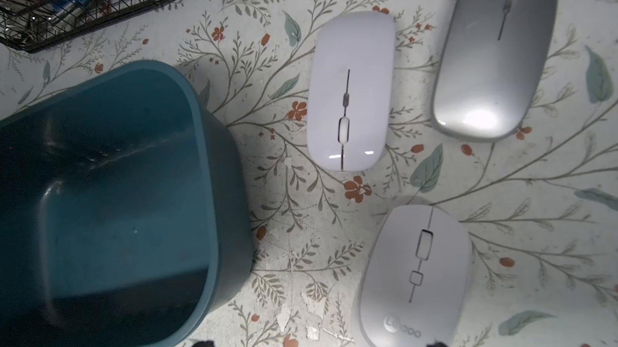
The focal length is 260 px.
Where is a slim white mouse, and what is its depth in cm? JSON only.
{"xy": [349, 93], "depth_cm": 17.3}
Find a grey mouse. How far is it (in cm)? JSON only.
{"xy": [502, 24], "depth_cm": 15.4}
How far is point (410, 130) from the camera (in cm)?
18.5
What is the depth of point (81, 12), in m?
0.27
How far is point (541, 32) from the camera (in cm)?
15.1
